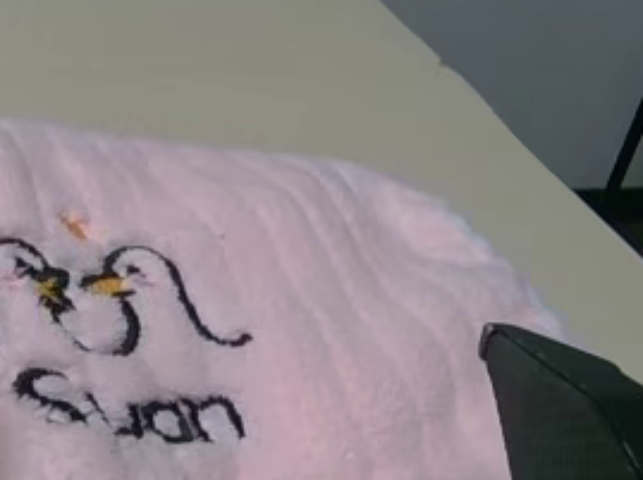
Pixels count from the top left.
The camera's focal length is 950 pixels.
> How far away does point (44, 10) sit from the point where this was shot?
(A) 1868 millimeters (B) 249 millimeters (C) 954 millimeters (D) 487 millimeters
D
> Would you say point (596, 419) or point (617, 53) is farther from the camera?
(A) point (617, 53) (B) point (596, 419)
A
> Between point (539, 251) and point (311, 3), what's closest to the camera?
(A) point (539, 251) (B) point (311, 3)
A
